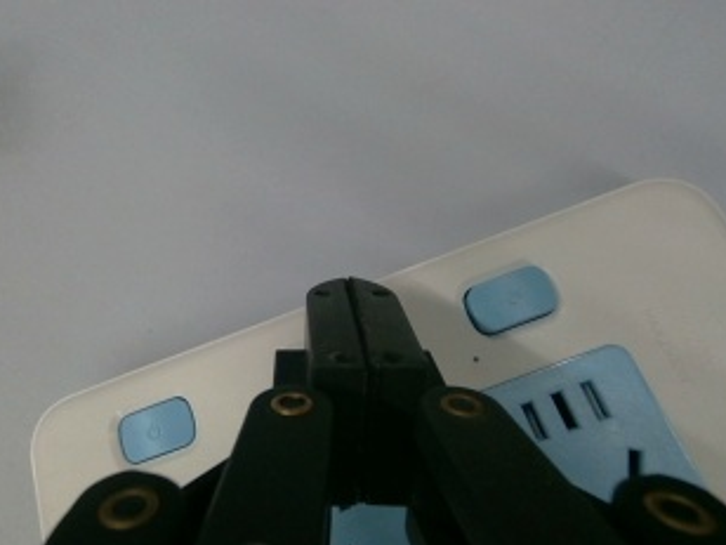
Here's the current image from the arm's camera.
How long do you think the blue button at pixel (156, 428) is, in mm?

18 millimetres.

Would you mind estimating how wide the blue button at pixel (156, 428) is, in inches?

0.4 inches.

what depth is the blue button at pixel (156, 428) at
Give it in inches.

4.6 inches.

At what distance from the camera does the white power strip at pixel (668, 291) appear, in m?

0.107 metres.

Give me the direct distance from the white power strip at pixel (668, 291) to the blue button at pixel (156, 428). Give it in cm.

11.5 centimetres.

